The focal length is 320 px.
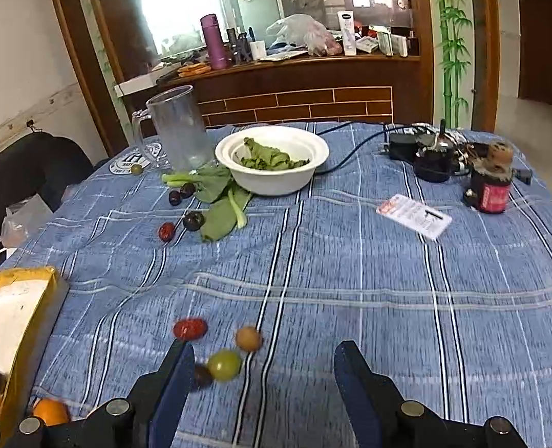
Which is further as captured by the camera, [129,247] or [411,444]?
[129,247]

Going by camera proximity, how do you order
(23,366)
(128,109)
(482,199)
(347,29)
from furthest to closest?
1. (128,109)
2. (347,29)
3. (482,199)
4. (23,366)

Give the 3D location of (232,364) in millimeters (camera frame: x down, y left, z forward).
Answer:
(108, 33, 222)

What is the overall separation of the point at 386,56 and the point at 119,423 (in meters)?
1.115

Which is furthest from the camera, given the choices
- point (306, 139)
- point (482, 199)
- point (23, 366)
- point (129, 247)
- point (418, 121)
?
point (418, 121)

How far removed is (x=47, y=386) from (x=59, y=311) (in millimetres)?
112

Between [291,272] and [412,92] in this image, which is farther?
[412,92]

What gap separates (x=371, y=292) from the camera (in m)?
0.275

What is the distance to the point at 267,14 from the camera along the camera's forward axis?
1077 millimetres

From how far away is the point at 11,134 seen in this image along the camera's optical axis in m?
1.064

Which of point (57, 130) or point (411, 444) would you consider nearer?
point (411, 444)

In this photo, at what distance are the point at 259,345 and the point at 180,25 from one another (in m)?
1.462

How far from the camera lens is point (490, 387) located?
17.6 cm

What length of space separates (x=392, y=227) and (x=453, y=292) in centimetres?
10.9

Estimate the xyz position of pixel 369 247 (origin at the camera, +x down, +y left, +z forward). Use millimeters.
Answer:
(23, -99, 323)

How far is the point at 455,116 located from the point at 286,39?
2.368 feet

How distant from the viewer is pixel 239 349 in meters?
0.246

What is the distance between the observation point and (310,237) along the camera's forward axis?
1.132ft

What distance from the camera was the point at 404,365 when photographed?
21.1 centimetres

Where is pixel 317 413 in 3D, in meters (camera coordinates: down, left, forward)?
(0.133, -0.031, 0.192)

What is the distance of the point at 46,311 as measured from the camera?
285 millimetres

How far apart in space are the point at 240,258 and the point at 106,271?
0.186 meters

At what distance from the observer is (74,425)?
56 millimetres
